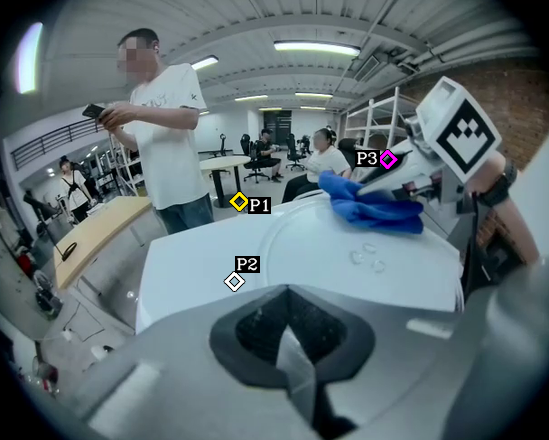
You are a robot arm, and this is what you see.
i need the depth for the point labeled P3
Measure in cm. 16.2 cm
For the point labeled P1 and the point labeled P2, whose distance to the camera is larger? the point labeled P1
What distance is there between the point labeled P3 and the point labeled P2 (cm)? 27.1 cm
